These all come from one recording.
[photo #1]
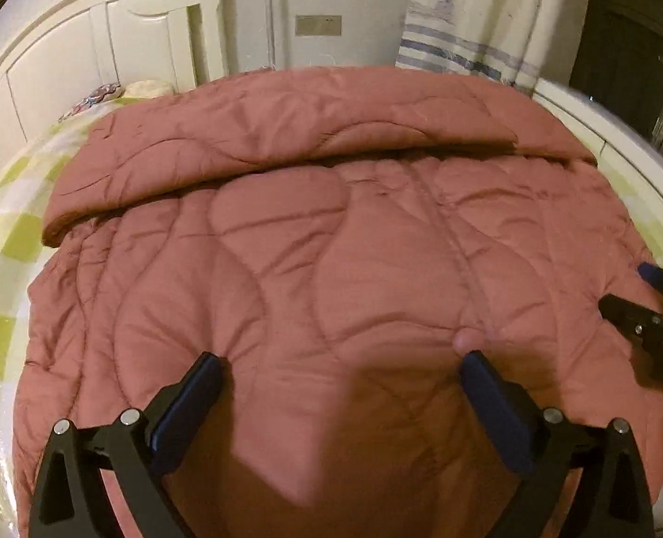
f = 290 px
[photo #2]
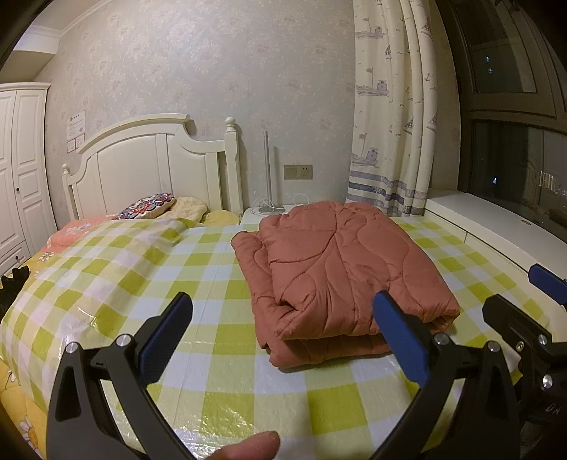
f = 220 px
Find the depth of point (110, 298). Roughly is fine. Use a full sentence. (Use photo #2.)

The distance from the camera to point (110, 298) is 297mm.

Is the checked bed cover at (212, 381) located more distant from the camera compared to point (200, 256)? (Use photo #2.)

No.

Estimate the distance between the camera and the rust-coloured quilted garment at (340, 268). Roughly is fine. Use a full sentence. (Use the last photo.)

From the lens, the rust-coloured quilted garment at (340, 268) is about 248mm away.

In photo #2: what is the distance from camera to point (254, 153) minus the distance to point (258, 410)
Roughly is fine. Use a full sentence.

The range offset of point (254, 153) beyond point (258, 410) is 1071mm.

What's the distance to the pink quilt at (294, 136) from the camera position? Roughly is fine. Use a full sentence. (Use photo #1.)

The z-distance from the camera to the pink quilt at (294, 136) is 166mm.

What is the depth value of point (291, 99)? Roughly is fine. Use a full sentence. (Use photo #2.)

The camera sees point (291, 99) at a depth of 1133mm.

